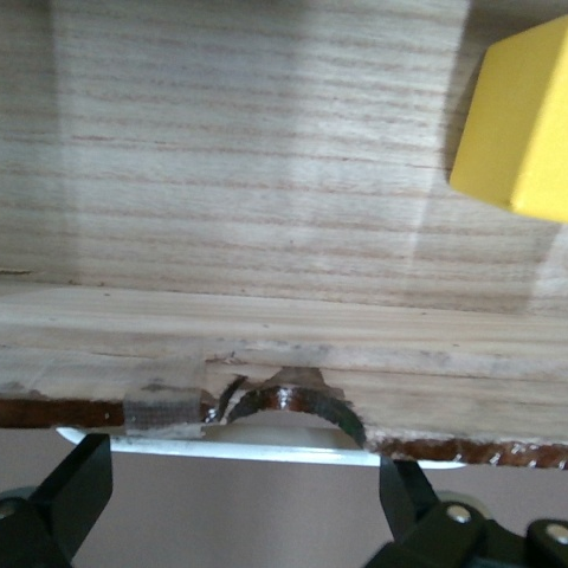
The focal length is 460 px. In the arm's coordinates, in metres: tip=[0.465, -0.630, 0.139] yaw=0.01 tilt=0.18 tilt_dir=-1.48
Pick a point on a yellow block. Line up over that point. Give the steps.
Yellow block: pixel (553, 148)
Spot straight below the gripper: (246, 451)
Error right in the image ~ 0.083 m
Error up in the image ~ 0.106 m
Image right, in the arm's axes = (cos(yaw), sin(yaw)) = (cos(0.01), sin(0.01)) = (1.000, 0.010)
Image up, in the arm's axes = (-sin(yaw), cos(yaw)) = (-0.010, 1.000)
Move = error right * image right + error up * image up = 0.083 * (1.000, 0.010) + 0.106 * (-0.010, 1.000) = (0.082, 0.107) m
New position = tip + move = (0.465, -0.630) + (0.082, 0.107) = (0.547, -0.523) m
Distance to move = sqrt(0.082**2 + 0.107**2) = 0.135 m
Lined up before moving (within 0.02 m)? 0.135 >= 0.02, so no
